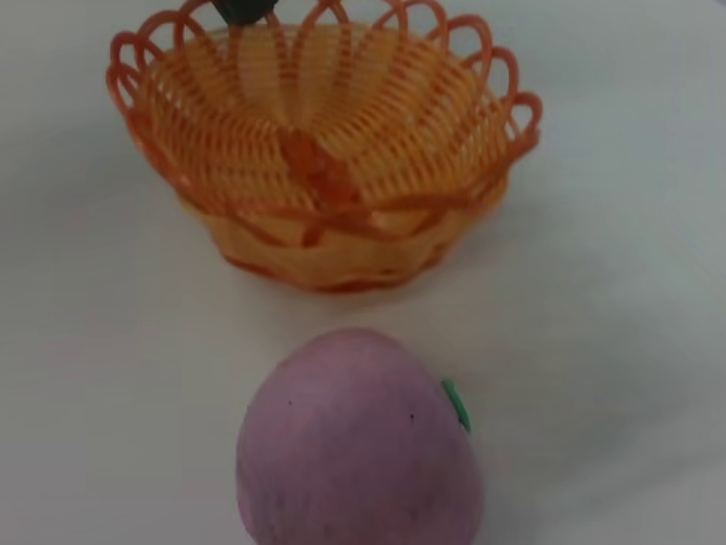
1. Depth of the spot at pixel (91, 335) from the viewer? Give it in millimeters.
I'd say 287 millimeters.
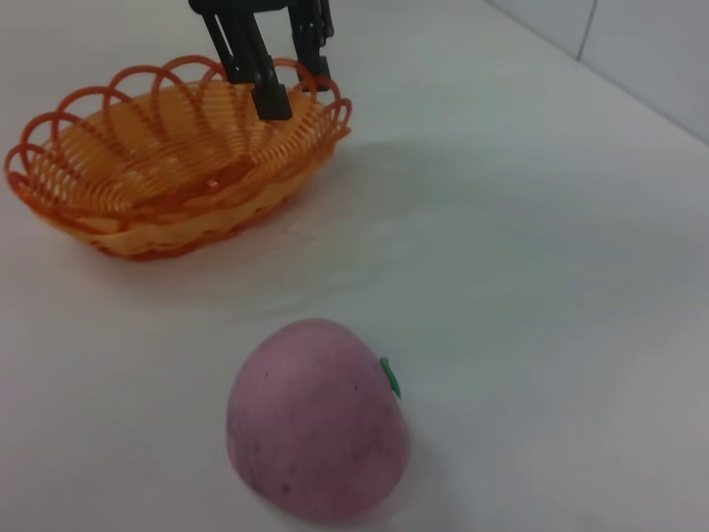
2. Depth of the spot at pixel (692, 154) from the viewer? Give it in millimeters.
I'd say 436 millimeters.
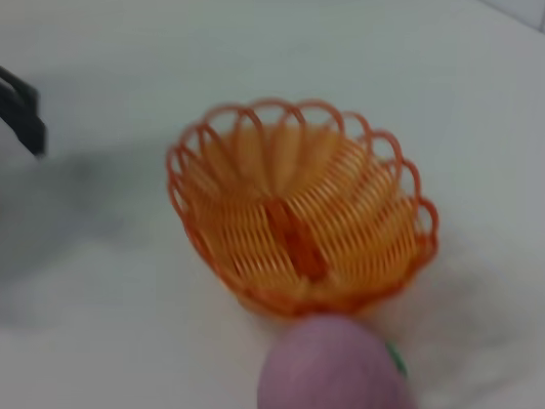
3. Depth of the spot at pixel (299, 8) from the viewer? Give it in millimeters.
I'd say 623 millimeters.
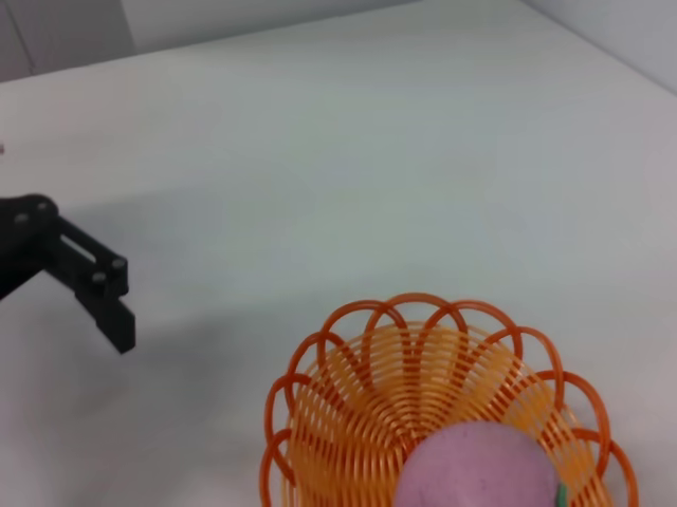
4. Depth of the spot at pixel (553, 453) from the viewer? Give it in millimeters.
I'd say 243 millimeters.
